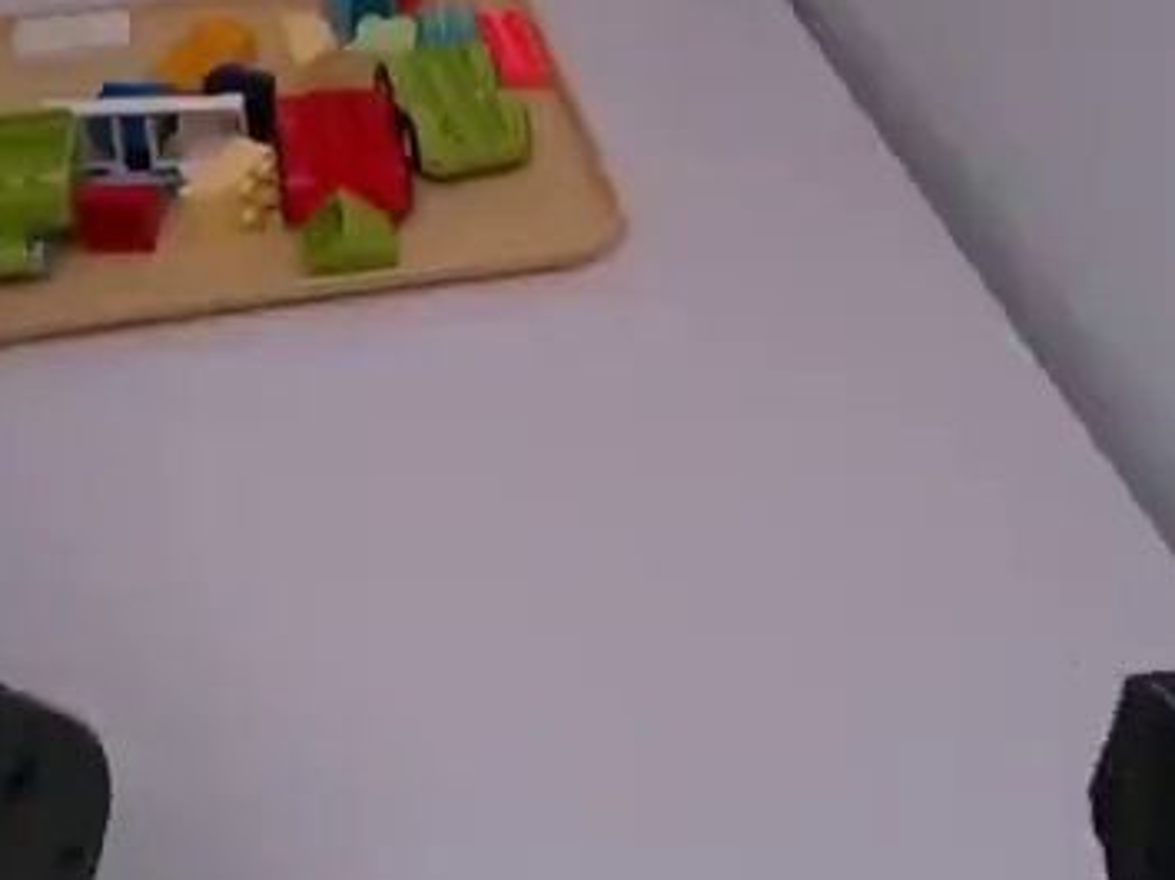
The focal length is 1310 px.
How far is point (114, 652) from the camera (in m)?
0.454
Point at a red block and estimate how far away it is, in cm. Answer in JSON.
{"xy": [117, 214], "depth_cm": 59.4}
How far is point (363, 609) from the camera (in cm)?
46.7
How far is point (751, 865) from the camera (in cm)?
39.9
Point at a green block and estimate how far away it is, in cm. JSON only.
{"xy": [346, 237], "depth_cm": 58.0}
